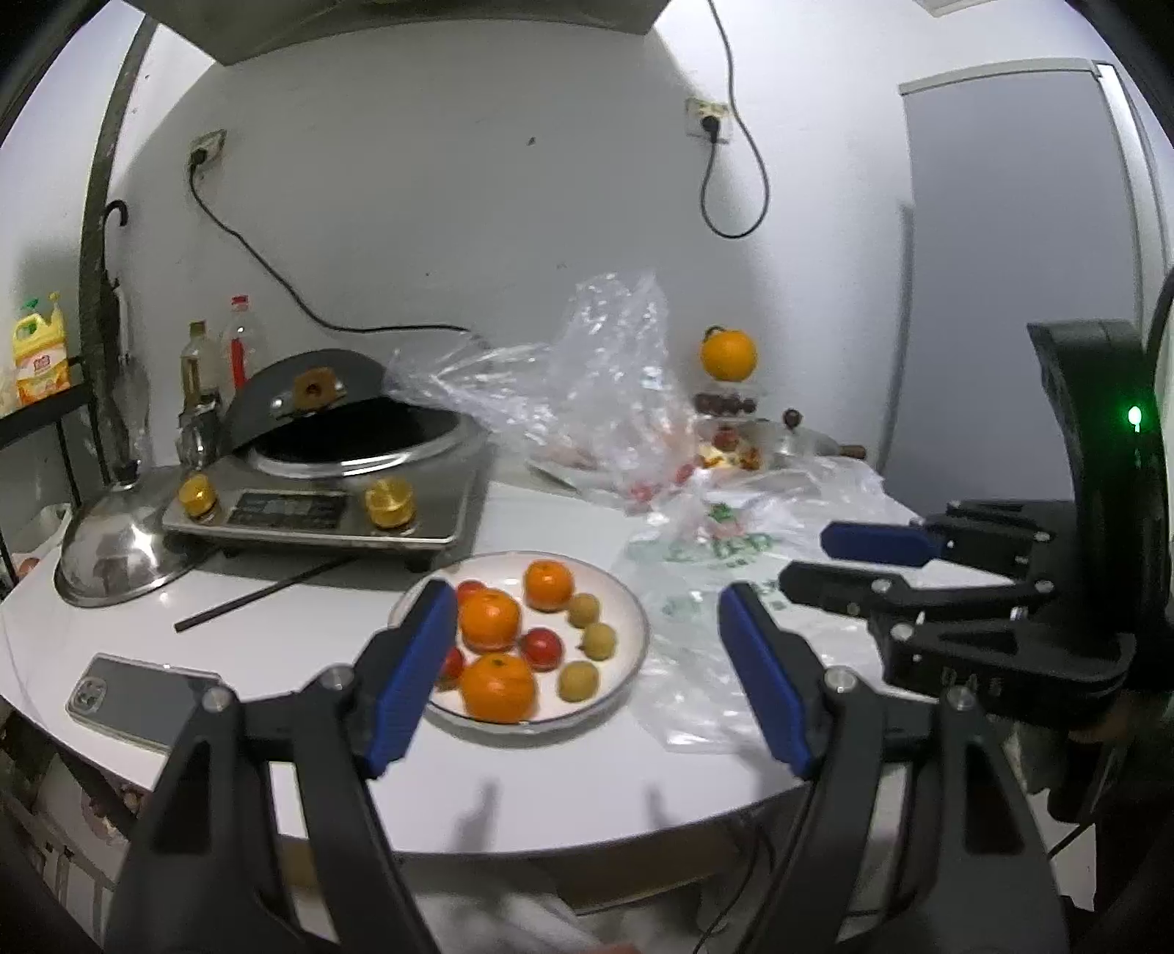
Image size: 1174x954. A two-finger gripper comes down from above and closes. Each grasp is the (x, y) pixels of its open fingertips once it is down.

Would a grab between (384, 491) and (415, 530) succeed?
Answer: Yes

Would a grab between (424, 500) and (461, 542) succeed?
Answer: No

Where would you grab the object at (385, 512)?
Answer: [[359, 521], [428, 503]]

